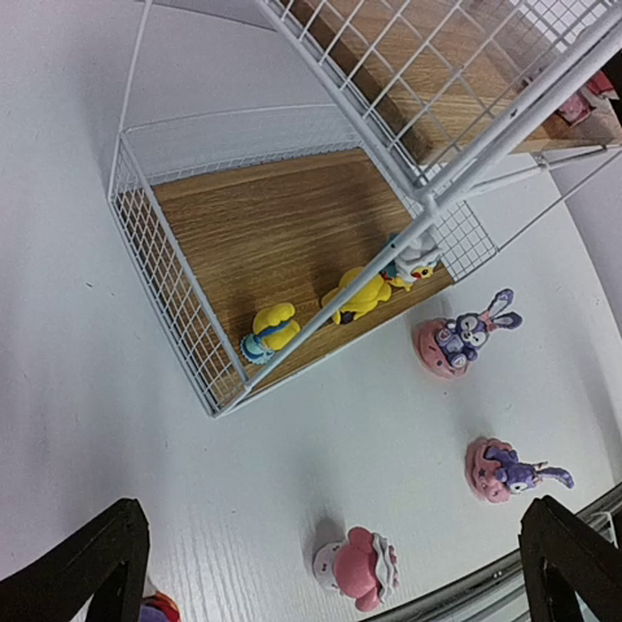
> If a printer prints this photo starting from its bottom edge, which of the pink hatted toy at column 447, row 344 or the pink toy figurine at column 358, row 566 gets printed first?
the pink toy figurine
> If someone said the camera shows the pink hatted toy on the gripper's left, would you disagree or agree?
disagree
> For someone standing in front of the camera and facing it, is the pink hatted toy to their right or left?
left
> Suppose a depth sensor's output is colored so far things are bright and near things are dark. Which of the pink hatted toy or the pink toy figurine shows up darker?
the pink toy figurine
